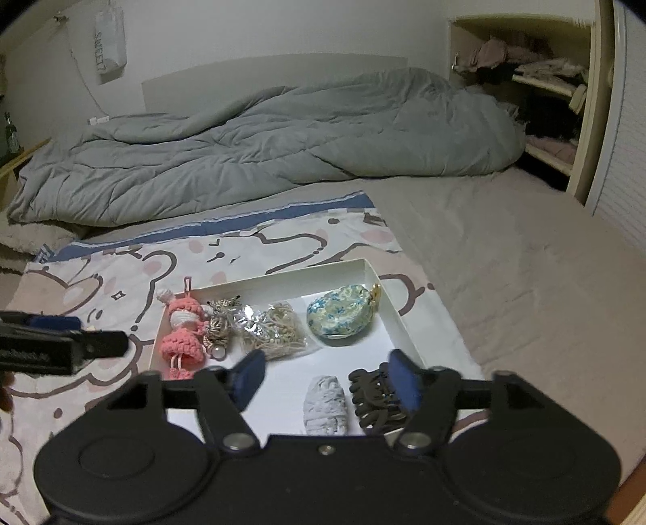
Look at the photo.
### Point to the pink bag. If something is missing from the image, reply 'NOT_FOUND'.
NOT_FOUND

